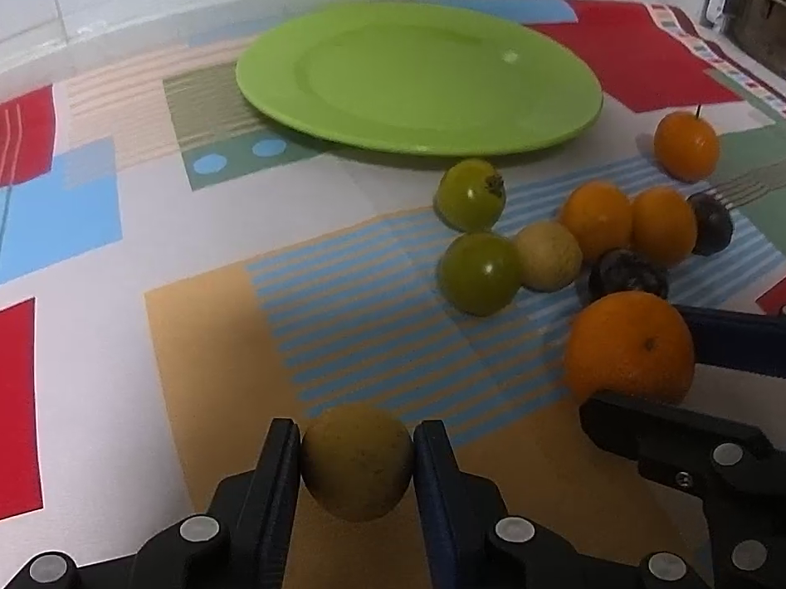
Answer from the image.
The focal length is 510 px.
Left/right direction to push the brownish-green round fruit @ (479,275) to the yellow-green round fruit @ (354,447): left.
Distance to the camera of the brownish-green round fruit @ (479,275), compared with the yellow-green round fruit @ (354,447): farther.
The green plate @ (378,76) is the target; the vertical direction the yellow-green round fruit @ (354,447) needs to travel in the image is up.
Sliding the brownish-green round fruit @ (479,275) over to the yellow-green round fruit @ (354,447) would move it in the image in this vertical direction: down.
